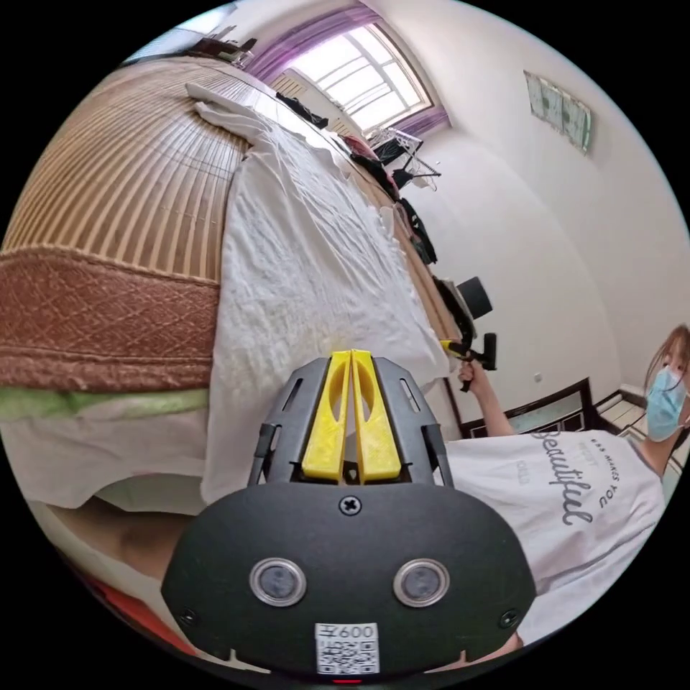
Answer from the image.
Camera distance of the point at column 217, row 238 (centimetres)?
about 18 centimetres
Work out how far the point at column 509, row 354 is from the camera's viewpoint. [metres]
about 2.62 metres
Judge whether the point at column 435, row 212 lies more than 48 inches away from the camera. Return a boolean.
true
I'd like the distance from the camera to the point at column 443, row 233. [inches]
about 119 inches
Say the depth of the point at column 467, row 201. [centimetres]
about 264 centimetres
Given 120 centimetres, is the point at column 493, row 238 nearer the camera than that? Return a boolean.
false
